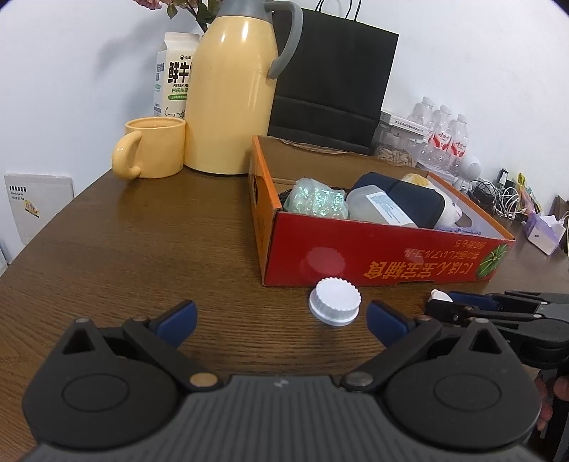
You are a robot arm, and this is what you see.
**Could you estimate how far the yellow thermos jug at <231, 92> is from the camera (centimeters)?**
About 33.1 centimeters.

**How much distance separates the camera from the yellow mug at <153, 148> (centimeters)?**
Approximately 32.5 centimeters.

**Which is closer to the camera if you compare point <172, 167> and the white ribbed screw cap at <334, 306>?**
the white ribbed screw cap at <334, 306>

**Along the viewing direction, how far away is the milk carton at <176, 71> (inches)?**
14.7 inches or so.

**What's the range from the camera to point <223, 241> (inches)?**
Close to 10.2 inches.

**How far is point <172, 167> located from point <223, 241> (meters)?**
Around 0.183 meters.

